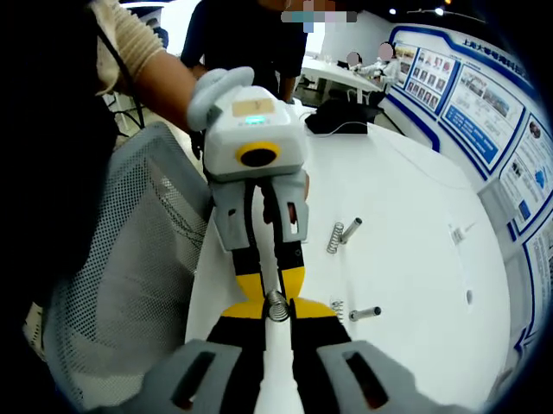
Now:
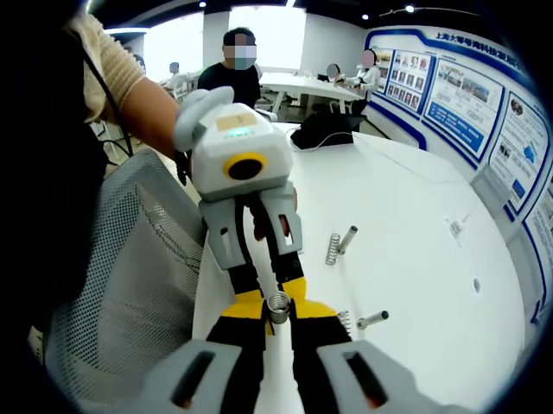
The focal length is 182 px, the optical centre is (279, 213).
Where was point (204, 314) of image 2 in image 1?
[203, 293]
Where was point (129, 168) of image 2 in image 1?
[139, 141]
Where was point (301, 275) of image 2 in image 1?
[301, 265]
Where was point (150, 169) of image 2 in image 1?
[160, 142]
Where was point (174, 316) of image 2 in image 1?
[173, 289]
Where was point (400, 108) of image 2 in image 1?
[418, 105]
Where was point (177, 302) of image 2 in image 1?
[177, 275]
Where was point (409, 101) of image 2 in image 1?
[427, 100]
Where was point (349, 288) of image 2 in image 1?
[347, 278]
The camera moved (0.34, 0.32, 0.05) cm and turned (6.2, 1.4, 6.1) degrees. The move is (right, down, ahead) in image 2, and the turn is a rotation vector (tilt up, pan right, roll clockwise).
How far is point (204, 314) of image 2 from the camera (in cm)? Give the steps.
Match in image 1: (203, 293)
Lens distortion: too large to triangulate
Estimated depth ≈ 19.2 cm
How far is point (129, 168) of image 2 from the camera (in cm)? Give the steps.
Match in image 1: (139, 141)
Lens distortion: too large to triangulate
Estimated depth ≈ 16.0 cm
